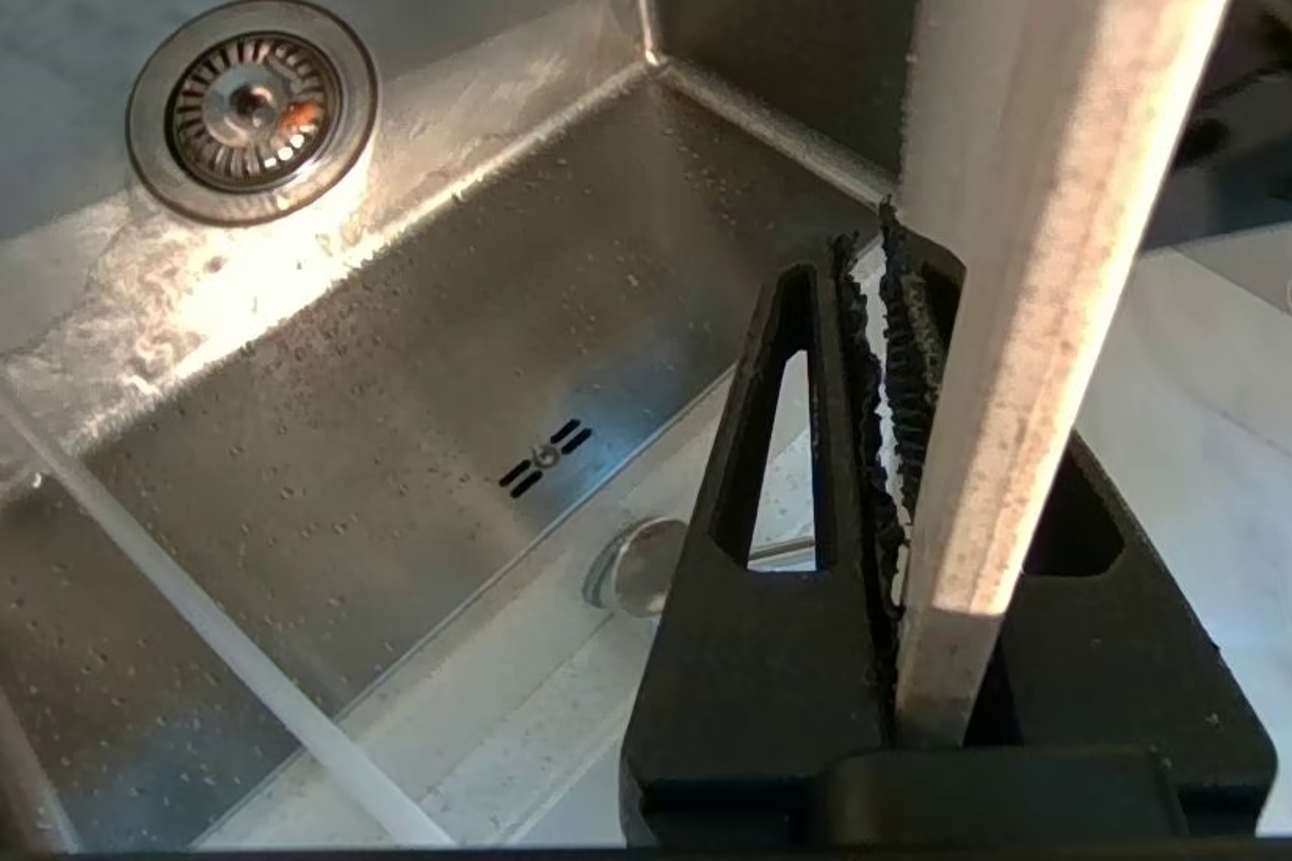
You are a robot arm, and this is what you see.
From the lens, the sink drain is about 18 inches away.
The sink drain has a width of 4 inches.
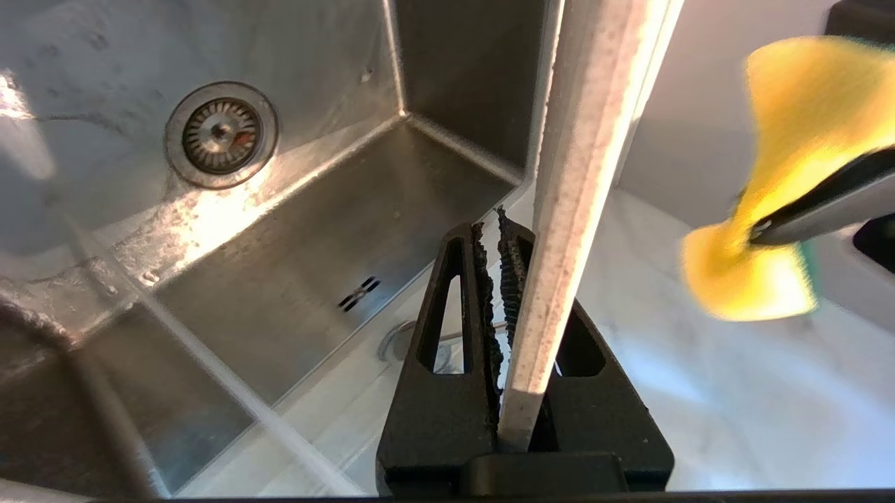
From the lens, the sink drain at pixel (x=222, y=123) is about 18 inches away.
